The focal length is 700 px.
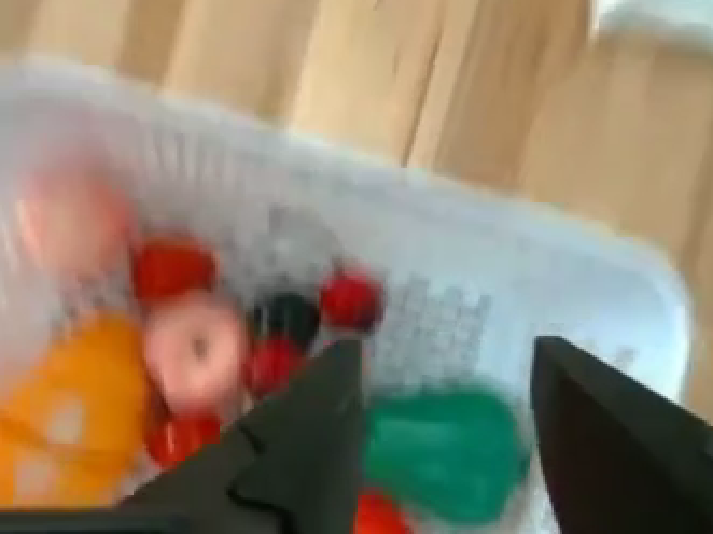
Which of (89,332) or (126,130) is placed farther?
(89,332)

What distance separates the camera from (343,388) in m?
0.085

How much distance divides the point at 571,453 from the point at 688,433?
18 millimetres

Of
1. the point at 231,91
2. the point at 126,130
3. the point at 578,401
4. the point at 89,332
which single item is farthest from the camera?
the point at 231,91

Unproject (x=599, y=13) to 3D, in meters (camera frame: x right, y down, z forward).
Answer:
(0.096, -0.100, 0.267)

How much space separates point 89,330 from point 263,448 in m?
0.167

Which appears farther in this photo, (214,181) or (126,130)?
(214,181)

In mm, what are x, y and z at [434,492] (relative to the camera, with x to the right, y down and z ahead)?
(25, 71, 220)

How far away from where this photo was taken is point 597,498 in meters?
0.079

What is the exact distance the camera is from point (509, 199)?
0.863 ft

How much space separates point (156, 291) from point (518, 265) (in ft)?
0.389

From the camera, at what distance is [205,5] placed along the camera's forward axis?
24.1 cm

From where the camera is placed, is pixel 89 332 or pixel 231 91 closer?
pixel 89 332

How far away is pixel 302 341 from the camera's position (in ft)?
0.754

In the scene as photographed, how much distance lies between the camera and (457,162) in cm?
26.0

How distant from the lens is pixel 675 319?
7.21 inches

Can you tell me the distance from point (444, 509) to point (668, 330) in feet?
0.295

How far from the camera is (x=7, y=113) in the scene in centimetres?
16.2

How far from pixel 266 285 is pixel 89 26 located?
10.4 centimetres

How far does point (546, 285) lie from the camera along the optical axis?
0.234 m

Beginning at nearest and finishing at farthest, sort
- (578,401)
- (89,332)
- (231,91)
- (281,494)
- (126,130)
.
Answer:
(281,494)
(578,401)
(126,130)
(89,332)
(231,91)

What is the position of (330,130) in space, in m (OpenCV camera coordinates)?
(-0.009, -0.049, 0.250)

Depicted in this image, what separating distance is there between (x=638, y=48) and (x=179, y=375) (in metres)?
0.214
